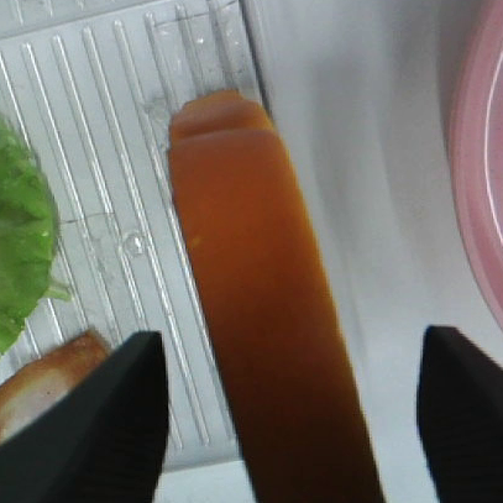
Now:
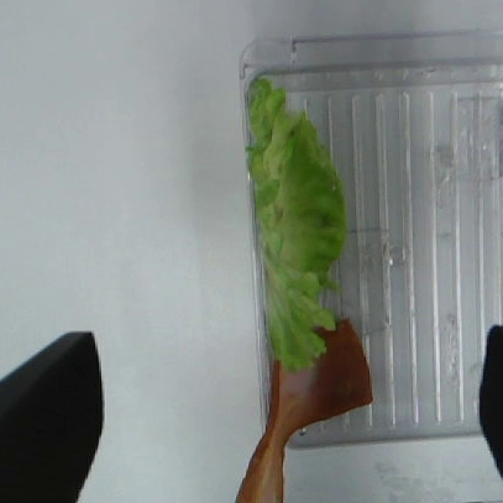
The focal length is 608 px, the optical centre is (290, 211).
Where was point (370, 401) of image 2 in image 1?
hidden
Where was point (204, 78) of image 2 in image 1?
out of view
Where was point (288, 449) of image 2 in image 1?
hidden
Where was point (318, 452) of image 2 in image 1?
hidden
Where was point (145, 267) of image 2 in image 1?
out of view
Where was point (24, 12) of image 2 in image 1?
out of view
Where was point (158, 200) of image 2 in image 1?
out of view
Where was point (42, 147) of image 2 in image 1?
out of view
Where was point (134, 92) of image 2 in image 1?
out of view
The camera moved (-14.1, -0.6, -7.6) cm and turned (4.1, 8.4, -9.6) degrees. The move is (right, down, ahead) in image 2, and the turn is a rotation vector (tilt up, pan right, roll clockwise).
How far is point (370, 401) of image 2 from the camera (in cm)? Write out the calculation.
Match in image 1: hidden, so can't triangulate
Depth by eye ≈ 28.8 cm
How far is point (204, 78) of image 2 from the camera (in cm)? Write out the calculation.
Match in image 1: out of view, so can't triangulate
Depth by eye ≈ 27.3 cm
